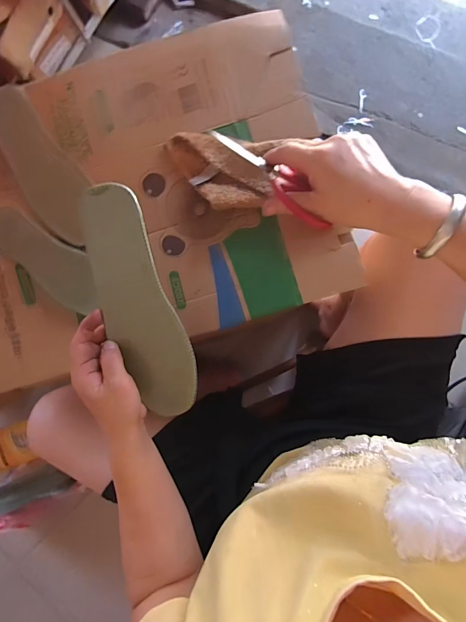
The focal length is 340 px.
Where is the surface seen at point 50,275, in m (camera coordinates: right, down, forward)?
(-0.250, -0.049, 0.468)

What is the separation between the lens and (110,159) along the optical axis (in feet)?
1.571

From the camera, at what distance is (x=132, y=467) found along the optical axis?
0.365 meters

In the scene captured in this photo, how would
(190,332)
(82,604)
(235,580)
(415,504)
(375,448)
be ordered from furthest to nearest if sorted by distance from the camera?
(82,604) → (190,332) → (375,448) → (235,580) → (415,504)

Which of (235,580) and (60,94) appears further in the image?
(60,94)

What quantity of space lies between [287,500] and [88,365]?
0.773ft

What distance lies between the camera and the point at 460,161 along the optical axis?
969 millimetres

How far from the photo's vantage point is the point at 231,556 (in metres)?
0.280

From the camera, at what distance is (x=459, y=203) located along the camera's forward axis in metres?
0.282

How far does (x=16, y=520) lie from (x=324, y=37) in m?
1.584

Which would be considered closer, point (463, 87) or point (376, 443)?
point (376, 443)

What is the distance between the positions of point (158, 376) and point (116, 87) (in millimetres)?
407

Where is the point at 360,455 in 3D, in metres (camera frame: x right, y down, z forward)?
(0.113, 0.127, 0.301)

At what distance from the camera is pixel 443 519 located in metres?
0.210

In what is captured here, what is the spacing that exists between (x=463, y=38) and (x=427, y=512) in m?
1.552

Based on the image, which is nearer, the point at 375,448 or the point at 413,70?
the point at 375,448

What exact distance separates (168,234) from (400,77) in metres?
0.956

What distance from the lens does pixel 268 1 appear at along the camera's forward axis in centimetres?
97.4

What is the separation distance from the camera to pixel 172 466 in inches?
21.69

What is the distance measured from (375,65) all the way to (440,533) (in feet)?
3.891

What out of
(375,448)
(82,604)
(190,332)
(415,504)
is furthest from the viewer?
(82,604)

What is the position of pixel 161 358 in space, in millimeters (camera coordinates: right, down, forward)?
(-81, 54, 386)

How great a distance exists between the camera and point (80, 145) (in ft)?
1.585
